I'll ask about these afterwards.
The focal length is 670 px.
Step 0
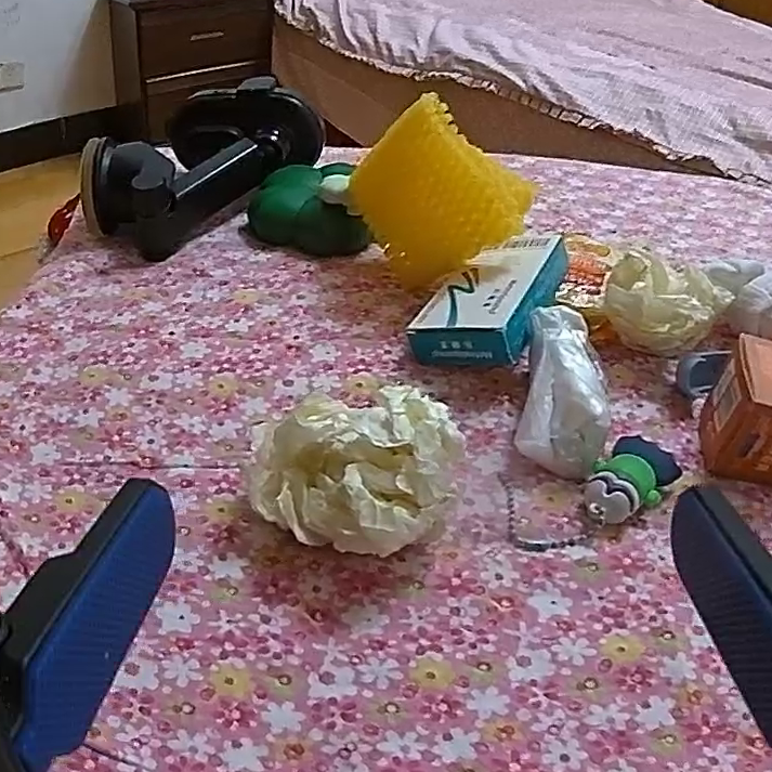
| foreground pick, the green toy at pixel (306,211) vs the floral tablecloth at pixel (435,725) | The floral tablecloth |
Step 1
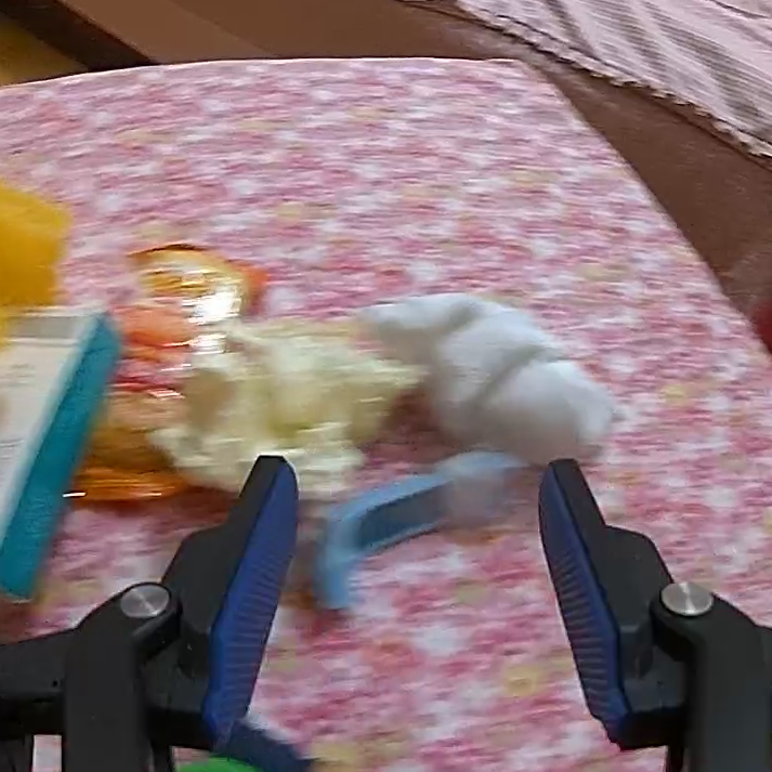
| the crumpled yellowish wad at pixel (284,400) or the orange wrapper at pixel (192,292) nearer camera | The crumpled yellowish wad |
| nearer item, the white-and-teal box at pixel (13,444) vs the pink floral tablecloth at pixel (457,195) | The white-and-teal box |
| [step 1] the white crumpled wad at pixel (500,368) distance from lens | 20.4 cm |
